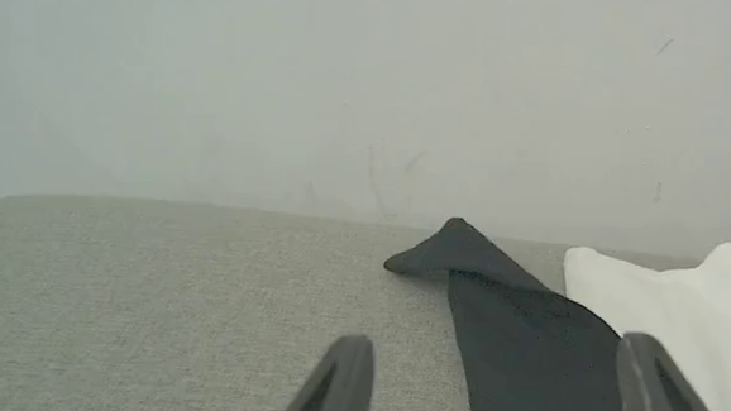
The point at 38,37 lies at roughly 0.611 metres from the camera.
Of the point at 641,208 and the point at 187,177, the one nearer the lens is the point at 641,208.
The point at 377,90 is at a depth of 0.563 metres.
Relative to the camera, the point at 469,181 sits at a depth of 0.585 metres.
Relative to the camera, the point at 675,221 sits at a depth of 0.556 metres.
